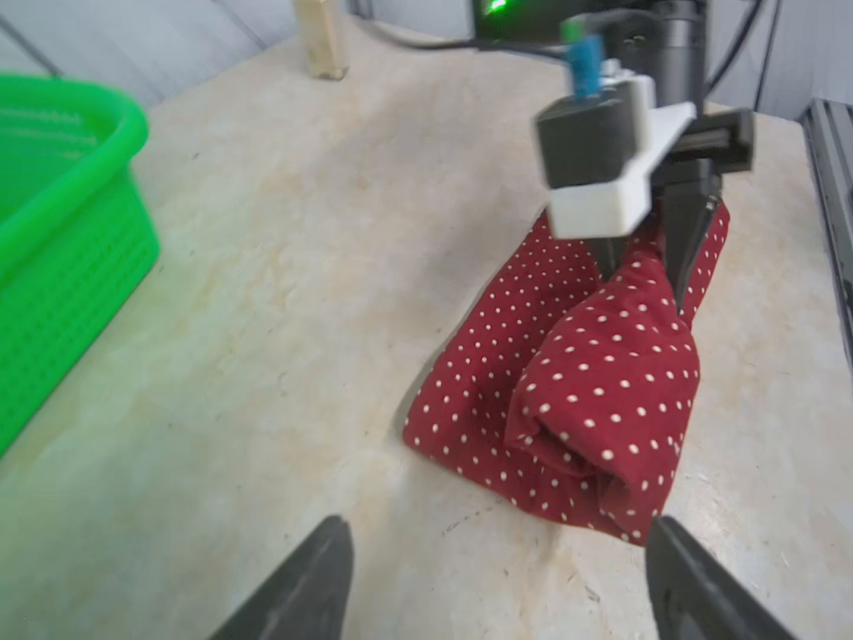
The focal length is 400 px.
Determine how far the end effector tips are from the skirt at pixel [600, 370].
Estimated at 8.5 cm.
